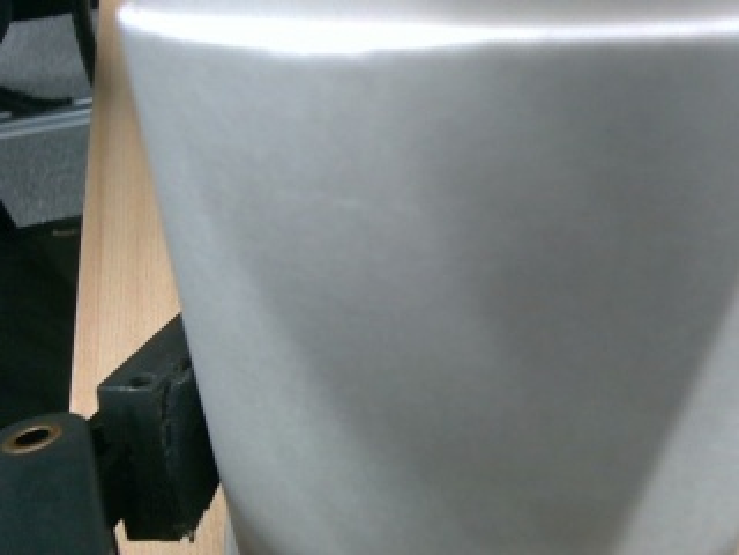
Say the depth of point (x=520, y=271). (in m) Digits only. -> 0.04
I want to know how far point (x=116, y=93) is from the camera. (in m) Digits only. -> 0.31
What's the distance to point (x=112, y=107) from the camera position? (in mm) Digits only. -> 303
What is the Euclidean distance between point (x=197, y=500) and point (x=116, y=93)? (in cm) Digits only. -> 30
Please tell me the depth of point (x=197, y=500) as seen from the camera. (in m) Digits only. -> 0.07
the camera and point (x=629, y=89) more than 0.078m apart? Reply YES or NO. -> NO
